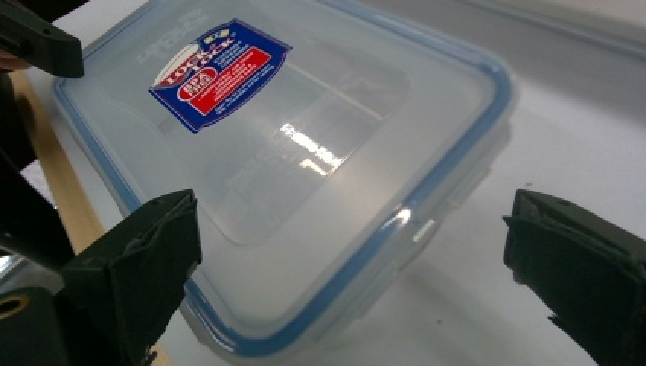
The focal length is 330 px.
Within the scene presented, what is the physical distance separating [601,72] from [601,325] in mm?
162

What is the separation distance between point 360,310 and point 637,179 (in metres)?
0.133

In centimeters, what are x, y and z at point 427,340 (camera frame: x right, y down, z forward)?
(4.2, 6.4, 13.3)

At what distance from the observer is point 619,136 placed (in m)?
0.153

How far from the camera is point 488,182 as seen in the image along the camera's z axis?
0.158 meters

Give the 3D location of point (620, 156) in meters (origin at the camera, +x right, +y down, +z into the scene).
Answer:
(0.135, -0.012, 0.148)

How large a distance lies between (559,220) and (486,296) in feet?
0.244

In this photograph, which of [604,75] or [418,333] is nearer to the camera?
[418,333]

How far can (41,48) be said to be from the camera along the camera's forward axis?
144 mm

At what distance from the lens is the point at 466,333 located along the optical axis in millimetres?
131

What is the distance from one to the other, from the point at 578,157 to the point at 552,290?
0.353ft

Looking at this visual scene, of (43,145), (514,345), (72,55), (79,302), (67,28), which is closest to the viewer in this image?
(79,302)

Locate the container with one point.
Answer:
(290, 153)

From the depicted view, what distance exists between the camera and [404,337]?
136 mm

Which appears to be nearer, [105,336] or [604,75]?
[105,336]

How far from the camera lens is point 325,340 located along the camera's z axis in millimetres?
143

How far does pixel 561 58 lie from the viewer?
0.180 meters

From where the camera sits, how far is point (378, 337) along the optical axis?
0.139 metres
